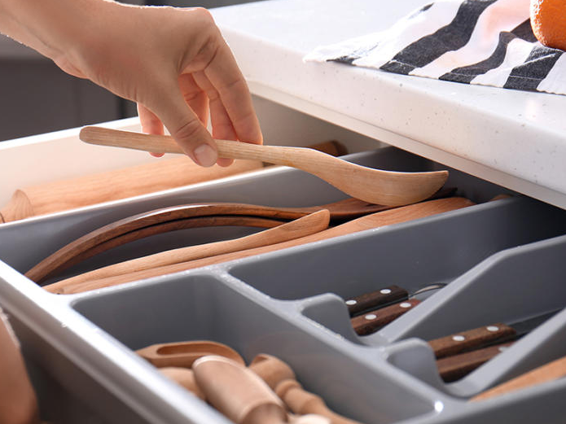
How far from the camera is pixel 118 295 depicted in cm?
66

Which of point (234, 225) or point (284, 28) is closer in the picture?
point (234, 225)

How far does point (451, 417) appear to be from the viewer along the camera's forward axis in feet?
1.58

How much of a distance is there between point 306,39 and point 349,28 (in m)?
0.06

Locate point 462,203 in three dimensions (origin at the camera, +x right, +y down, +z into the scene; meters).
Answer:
(0.15, -0.01, 0.85)

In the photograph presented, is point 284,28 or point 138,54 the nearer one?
point 138,54

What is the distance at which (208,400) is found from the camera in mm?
548

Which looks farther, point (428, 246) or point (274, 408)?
point (428, 246)

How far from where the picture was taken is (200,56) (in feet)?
2.69

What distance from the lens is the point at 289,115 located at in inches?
42.2

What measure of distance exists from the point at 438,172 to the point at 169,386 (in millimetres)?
412

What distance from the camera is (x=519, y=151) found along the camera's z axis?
72cm

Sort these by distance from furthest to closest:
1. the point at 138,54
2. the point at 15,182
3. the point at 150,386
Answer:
the point at 15,182 → the point at 138,54 → the point at 150,386

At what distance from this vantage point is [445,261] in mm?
792

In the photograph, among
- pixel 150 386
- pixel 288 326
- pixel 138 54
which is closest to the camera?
pixel 150 386

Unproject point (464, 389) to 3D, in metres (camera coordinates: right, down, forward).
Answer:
(0.11, 0.11, 0.59)

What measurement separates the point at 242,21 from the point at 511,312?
45 centimetres

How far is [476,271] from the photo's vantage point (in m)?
0.70

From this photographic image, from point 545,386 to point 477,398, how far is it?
2.7 inches

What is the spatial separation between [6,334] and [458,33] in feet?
1.78

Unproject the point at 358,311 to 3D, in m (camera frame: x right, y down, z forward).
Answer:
(0.06, 0.07, 0.72)

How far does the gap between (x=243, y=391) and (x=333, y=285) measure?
0.23 meters

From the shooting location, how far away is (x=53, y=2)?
2.39 feet
